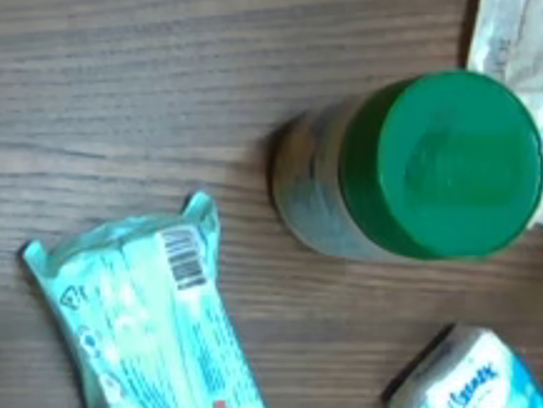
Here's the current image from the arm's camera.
Question: Depth estimate for point column 231, row 126, please. Answer in cm.
Answer: The camera is 35.8cm from point column 231, row 126.

Question: Depth estimate for point column 484, row 221, please. Answer in cm.
Answer: The camera is 30.4cm from point column 484, row 221.

Question: Depth estimate for point column 316, row 36, please. Answer in cm.
Answer: The camera is 37.8cm from point column 316, row 36.

Question: Depth estimate for point column 181, row 111, please. Answer in cm.
Answer: The camera is 34.8cm from point column 181, row 111.

Question: Depth estimate for point column 324, row 83, please. Answer in cm.
Answer: The camera is 37.8cm from point column 324, row 83.

Question: Depth estimate for point column 53, row 23, please. Answer in cm.
Answer: The camera is 32.7cm from point column 53, row 23.

Question: Check: point column 406, row 214 nearer than 68cm to camera? Reply YES or NO.
Answer: YES.

